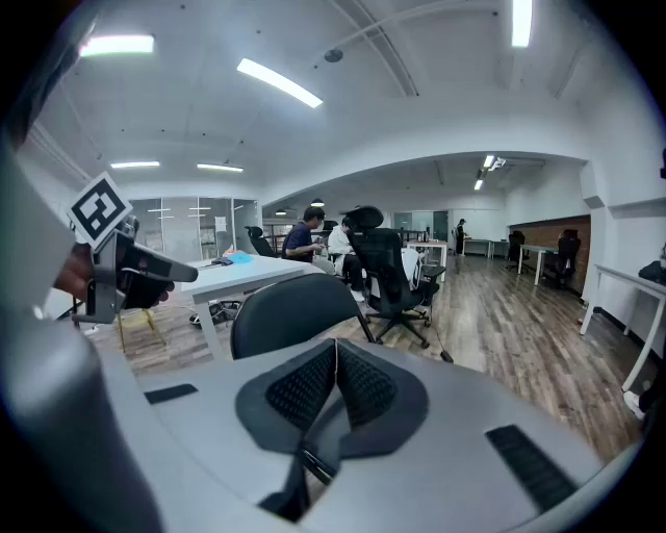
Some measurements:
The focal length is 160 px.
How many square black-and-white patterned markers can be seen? There is one such marker.
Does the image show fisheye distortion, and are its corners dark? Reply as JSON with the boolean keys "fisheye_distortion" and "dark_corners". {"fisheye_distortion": true, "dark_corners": true}
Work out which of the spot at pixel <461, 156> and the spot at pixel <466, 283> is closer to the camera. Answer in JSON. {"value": "spot at pixel <461, 156>"}
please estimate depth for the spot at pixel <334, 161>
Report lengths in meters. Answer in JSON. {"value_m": 3.26}
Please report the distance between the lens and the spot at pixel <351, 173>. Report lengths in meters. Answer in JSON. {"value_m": 3.05}
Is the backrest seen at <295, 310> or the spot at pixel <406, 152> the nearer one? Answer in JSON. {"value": "backrest seen at <295, 310>"}
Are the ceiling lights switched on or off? The ceiling lights are switched on.
